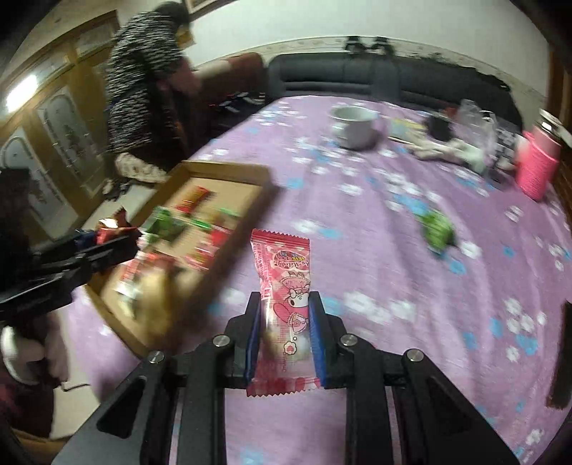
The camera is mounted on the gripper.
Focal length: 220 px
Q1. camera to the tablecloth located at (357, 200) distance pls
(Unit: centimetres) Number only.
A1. 28.7

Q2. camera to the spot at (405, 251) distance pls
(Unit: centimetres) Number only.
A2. 22.8

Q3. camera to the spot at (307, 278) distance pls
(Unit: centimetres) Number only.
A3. 12.3

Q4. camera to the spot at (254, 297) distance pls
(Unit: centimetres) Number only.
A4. 11.5

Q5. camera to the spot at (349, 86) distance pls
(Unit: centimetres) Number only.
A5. 109.7

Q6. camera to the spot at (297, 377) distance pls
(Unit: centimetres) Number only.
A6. 9.7

